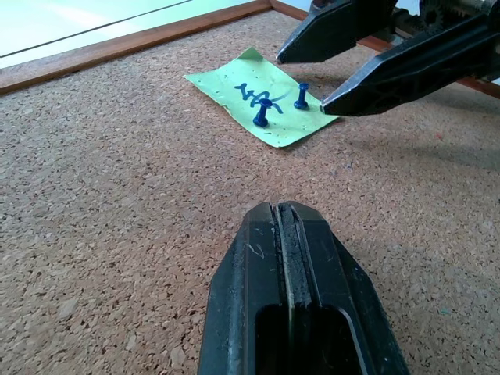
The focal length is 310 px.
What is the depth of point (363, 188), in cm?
13.3
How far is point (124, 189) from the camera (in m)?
0.115
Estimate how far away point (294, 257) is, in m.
0.067
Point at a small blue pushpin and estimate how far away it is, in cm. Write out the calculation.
Pixel: (261, 121)
Endpoints: (259, 126), (266, 99)
Size in pixels = √((266 − 259)² + (126 − 99)²) = 28 px
True size ≈ 1.4 cm
Depth = focal length × true size ÷ size in pixels = 310 × 1.4 ÷ 28 = 15.5 cm
